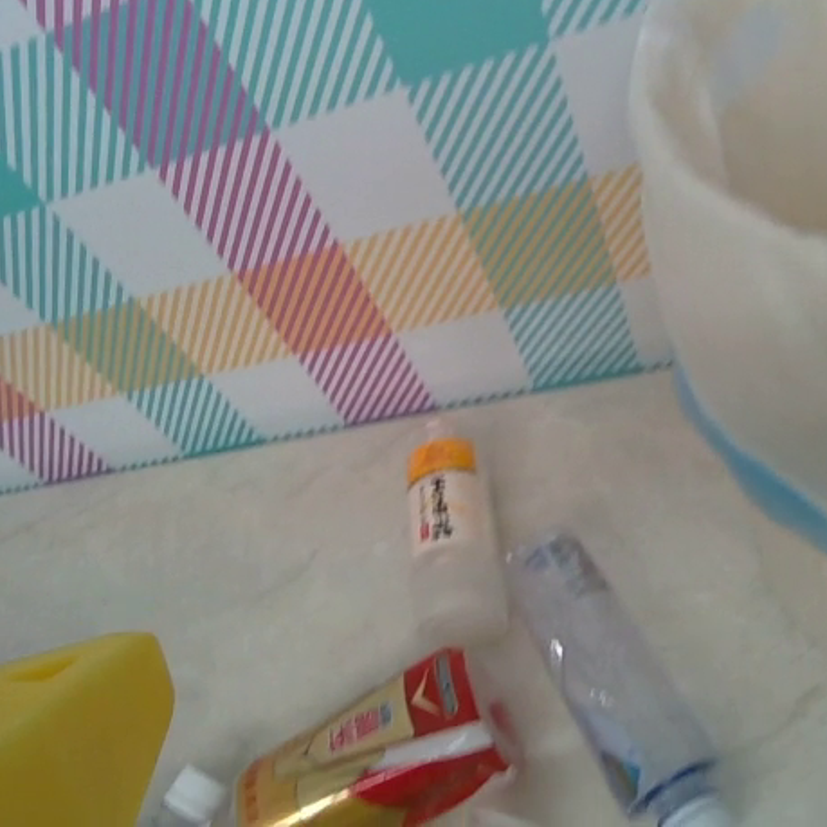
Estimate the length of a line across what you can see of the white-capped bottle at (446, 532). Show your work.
Actual size ≈ 5.3 cm
Opposite edges: (411, 537), (495, 527)
Size in the image = √((495 - 411)² + (537 - 527)²) = 85 px
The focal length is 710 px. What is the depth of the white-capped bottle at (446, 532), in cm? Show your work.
Distance from the camera = focal length · actual size / size in the image = 710 · 5.3 / 85 = 44.3 cm
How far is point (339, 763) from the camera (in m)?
0.357
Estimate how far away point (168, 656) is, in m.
0.514
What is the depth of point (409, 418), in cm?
59.0
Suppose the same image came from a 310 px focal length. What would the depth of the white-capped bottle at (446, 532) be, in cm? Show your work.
Distance from the camera = focal length · actual size / size in the image = 310 · 5.3 / 85 = 19.3 cm
